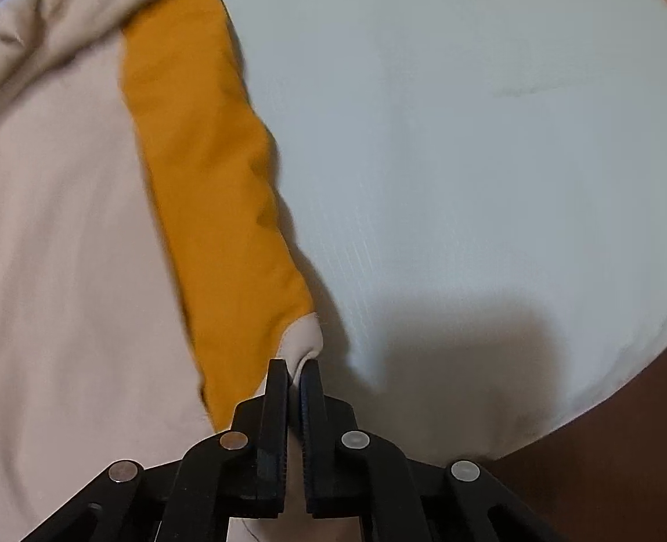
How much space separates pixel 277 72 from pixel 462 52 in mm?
134

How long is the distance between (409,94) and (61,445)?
313 mm

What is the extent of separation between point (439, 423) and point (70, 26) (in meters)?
0.429

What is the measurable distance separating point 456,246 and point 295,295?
0.089 m

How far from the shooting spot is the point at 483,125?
0.198 metres

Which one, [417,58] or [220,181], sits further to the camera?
[417,58]

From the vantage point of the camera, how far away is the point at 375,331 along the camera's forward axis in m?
0.175

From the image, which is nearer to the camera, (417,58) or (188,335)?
(188,335)

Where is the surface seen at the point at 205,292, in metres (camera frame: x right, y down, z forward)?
(-0.063, 0.011, 0.169)

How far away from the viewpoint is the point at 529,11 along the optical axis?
22.4 centimetres

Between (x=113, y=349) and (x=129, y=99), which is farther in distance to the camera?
(x=129, y=99)

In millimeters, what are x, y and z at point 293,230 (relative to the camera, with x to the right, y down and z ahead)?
(-21, -21, 188)

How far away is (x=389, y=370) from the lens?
0.560ft

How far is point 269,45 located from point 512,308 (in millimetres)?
233

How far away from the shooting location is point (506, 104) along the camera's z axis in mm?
202

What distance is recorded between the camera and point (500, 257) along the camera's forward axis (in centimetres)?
18.1

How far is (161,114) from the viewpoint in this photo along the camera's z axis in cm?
19.2

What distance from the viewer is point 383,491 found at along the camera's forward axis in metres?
0.063

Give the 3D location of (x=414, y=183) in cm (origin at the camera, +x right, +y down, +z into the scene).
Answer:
(4.5, -4.8, 19.1)

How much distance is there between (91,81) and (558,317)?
37.8 cm

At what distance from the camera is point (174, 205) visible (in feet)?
0.596
